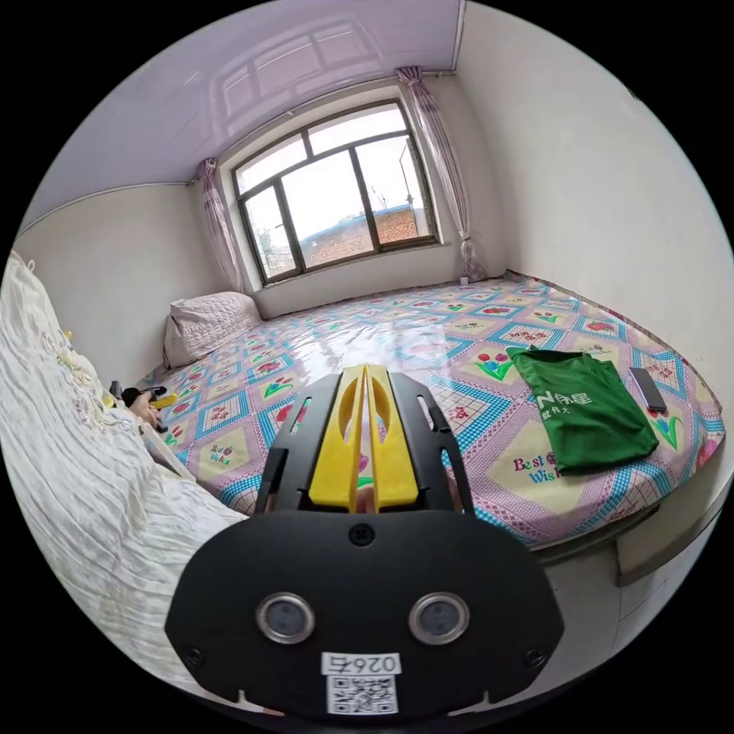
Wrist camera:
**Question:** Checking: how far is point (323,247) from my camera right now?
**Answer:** 2252 millimeters

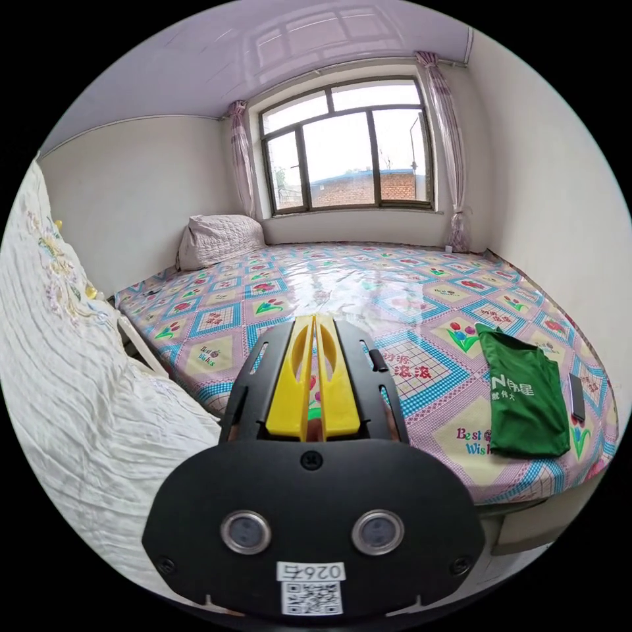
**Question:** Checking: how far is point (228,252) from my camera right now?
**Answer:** 2079 millimeters

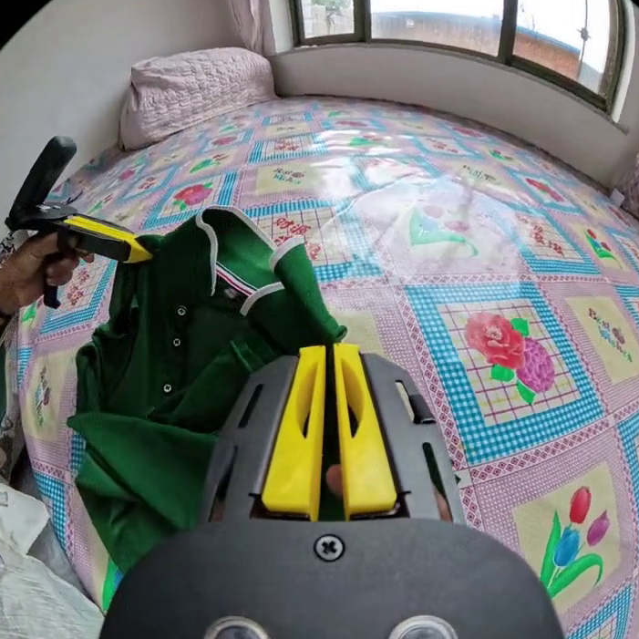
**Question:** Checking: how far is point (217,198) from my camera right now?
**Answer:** 562 millimeters

